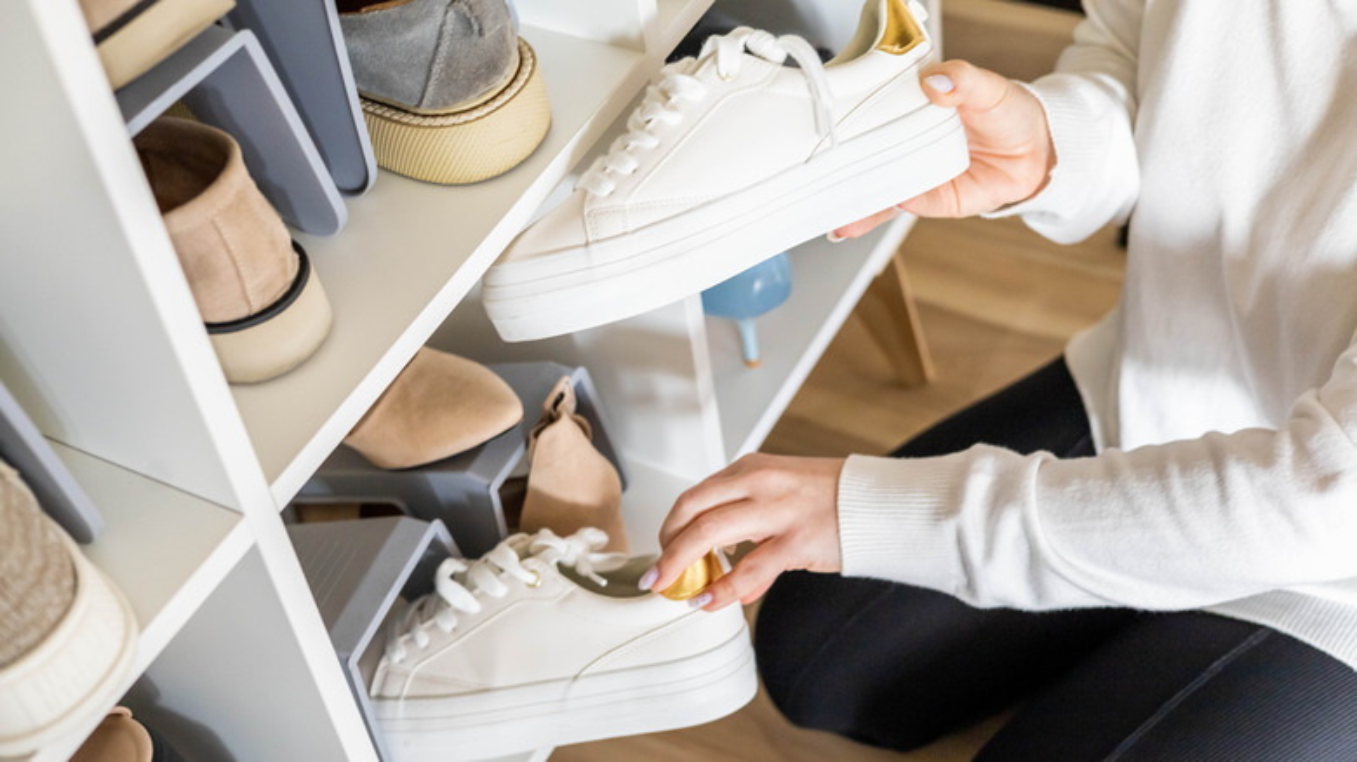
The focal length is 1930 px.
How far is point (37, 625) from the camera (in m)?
0.768
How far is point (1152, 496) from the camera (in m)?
0.959
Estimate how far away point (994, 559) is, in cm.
97.5
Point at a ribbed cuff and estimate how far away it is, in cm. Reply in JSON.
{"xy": [1079, 162], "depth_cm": 112.5}
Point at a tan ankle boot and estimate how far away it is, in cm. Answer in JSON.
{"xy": [233, 253], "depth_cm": 86.5}
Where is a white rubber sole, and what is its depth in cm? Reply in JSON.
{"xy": [726, 232], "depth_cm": 97.7}
